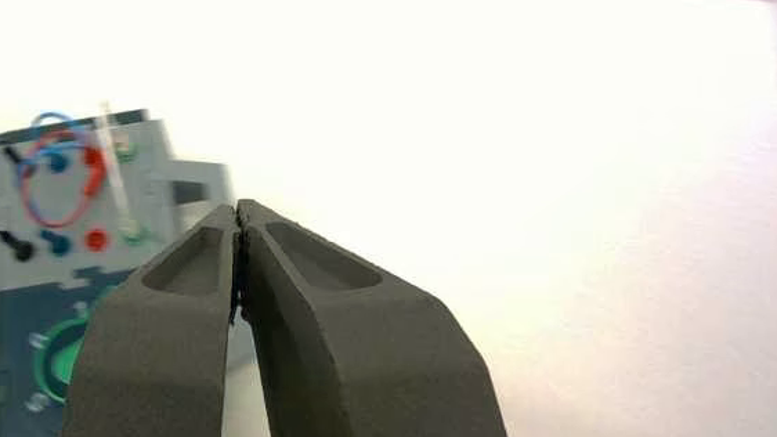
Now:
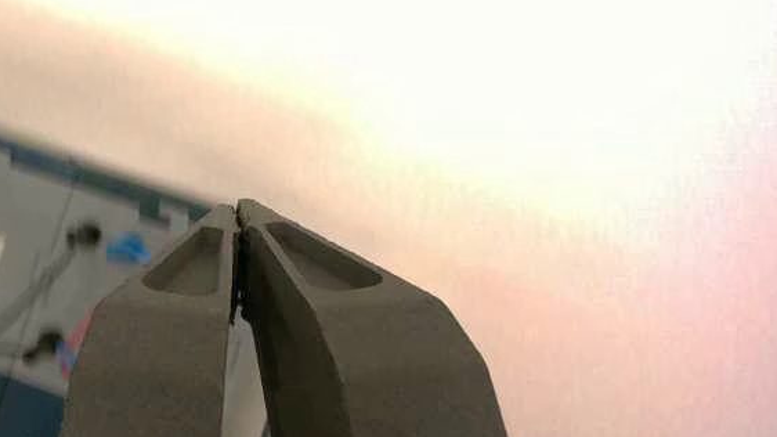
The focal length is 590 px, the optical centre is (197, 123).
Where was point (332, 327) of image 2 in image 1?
on the gripper
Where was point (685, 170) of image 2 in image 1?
[566, 268]
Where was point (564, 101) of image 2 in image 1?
[446, 223]
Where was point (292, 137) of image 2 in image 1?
hidden
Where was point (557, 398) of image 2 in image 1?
out of view
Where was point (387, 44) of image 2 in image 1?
[285, 199]
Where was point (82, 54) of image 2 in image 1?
hidden
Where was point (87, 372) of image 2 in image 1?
on the gripper
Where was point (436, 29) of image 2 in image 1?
[324, 180]
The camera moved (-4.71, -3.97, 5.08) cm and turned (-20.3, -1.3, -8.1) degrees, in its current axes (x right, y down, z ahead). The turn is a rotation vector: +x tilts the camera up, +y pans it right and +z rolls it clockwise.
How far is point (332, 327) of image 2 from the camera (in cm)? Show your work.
Match in image 1: it moves with the camera, so can't triangulate
Depth ≈ 7.7 cm
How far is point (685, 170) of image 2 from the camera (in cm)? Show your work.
Match in image 1: (566, 268)
Lens distortion: small
With the camera's turn undone = (566, 268) rotated by (20.3, 1.3, 8.1) degrees = (561, 107)
Disparity in x = 561 - 685 = -124 px
Pixels from centre = 561 - 197 = 364 px
Depth = (focal length × move right - pixels from centre × move ahead) / disparity = (590 × (-4.71) - 364 × 5.08) / (-124) = (-2778.9 - 1849.12) / (-124) = -4628.02 / (-124) = 37.3 cm
